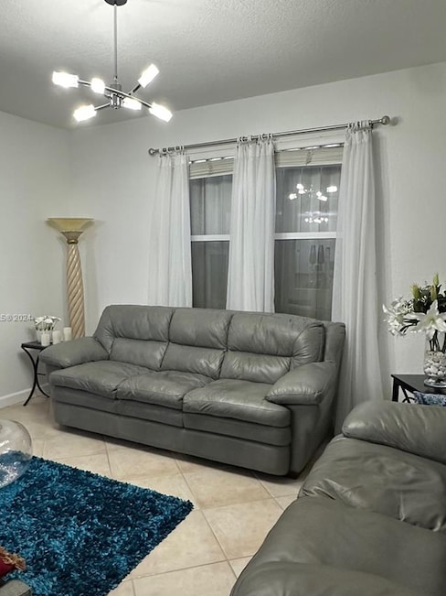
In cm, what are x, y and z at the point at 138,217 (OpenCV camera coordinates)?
(-84, -79, 443)

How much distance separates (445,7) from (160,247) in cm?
266

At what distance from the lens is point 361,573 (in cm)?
108

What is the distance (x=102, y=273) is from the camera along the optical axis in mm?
4655

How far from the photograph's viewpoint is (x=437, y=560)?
4.42ft

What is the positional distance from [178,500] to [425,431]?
1392mm

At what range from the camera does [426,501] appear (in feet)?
5.43

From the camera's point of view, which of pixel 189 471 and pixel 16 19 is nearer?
pixel 16 19

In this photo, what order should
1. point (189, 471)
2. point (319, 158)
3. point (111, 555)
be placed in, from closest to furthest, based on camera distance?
point (111, 555), point (189, 471), point (319, 158)

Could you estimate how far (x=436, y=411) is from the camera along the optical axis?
217 cm

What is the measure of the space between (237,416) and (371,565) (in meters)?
1.55

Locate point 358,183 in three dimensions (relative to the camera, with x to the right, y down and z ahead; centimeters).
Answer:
(100, -84, 337)

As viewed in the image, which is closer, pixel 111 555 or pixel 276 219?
pixel 111 555

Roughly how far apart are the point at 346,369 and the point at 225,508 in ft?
5.01

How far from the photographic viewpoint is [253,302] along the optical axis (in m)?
3.78

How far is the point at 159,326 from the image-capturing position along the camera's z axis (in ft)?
12.7

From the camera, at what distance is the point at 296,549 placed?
1.30 m

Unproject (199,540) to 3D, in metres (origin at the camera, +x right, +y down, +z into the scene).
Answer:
(-0.12, 1.22, 2.17)

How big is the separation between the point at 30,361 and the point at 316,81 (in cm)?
364

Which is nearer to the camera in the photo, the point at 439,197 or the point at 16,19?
the point at 16,19

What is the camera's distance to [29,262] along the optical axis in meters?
4.37

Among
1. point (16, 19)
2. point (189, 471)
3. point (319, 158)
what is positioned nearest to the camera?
point (16, 19)

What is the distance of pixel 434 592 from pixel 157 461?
2.14 m
